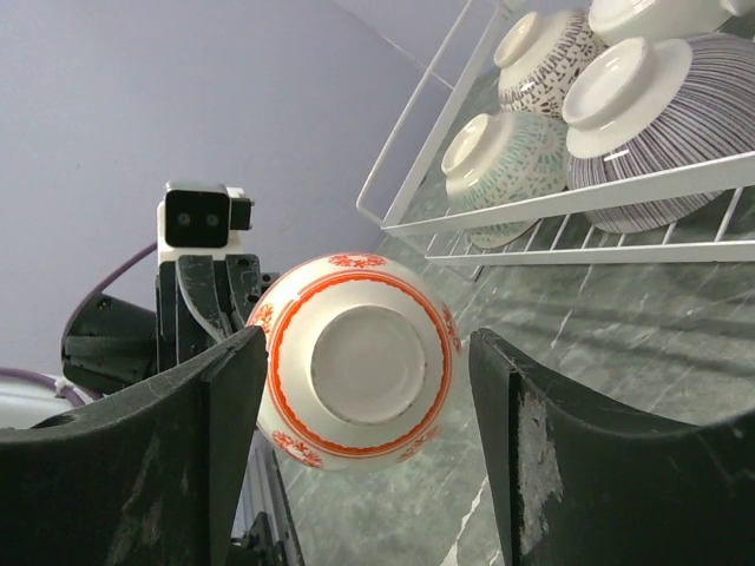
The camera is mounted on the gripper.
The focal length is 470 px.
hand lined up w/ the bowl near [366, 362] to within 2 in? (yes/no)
yes
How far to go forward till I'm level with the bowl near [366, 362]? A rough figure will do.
I'd say 0.01 m.
